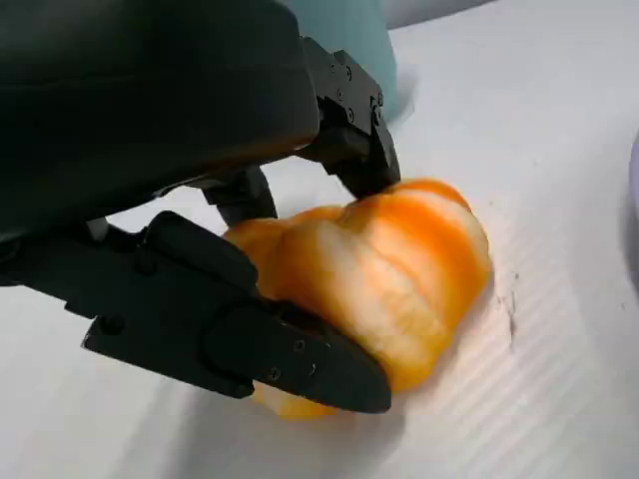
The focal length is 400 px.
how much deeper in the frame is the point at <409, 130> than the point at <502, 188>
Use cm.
By about 6.2 centimetres.
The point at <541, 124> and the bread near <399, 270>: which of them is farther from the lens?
Looks like the point at <541, 124>.
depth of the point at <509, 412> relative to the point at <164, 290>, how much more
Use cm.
It's 3.0 centimetres farther away.
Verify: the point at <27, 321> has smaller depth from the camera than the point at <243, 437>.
no
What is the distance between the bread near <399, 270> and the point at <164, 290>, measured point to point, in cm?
Looks like 6.4 centimetres.
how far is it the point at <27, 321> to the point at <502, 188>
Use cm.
It comes to 30.3 centimetres.
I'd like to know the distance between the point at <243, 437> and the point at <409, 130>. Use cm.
I'd say 18.1 centimetres.
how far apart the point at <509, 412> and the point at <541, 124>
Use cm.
I'd say 14.0 centimetres.
